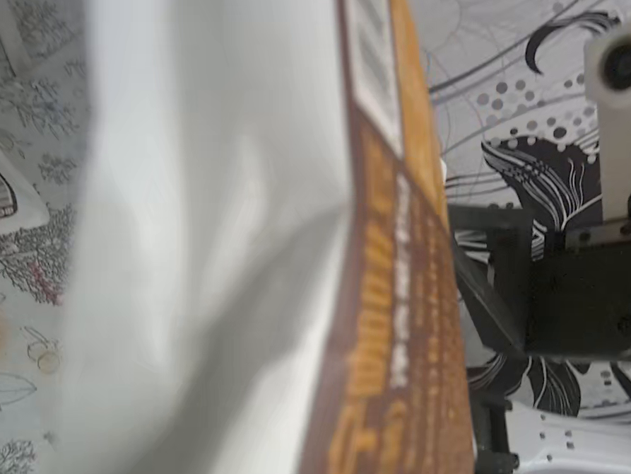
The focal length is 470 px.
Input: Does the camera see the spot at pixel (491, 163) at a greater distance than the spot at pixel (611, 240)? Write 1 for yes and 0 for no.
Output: 1
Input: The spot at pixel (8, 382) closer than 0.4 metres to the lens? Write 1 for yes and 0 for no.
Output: 1
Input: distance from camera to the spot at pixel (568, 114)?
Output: 0.595 metres
